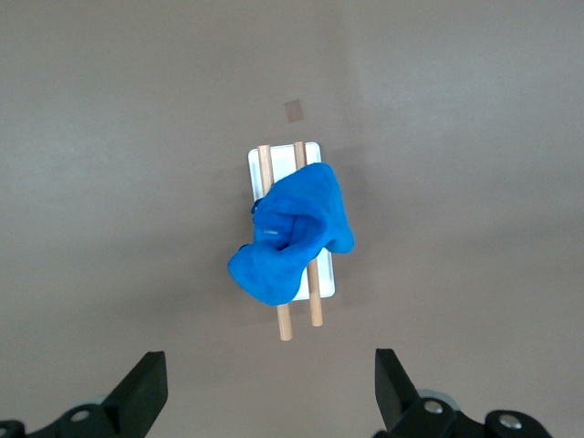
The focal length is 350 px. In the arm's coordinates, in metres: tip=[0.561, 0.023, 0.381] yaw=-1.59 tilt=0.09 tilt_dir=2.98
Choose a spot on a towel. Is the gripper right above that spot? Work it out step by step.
Towel: at (292, 234)
Where the gripper would land: (287, 249)
Offset right in the picture ≈ 0.005 m
Offset up in the picture ≈ 0.010 m
Picture right, in the arm's axes = (cos(yaw), sin(yaw)) = (cos(-1.59), sin(-1.59)) = (-0.019, -1.000)
Picture up, in the arm's axes = (-sin(yaw), cos(yaw)) = (1.000, -0.019)
Move = offset right × picture right + offset up × picture up = 0.005 × (-0.019, -1.000) + 0.010 × (1.000, -0.019) = (0.010, -0.005) m
Goal = tip + move = (0.561, 0.023) + (0.010, -0.005) = (0.571, 0.018) m
Distance to move = √(0.010² + (-0.005)²) = 0.011 m
Lined up (within 0.02 m)? 0.011 < 0.02, so yes
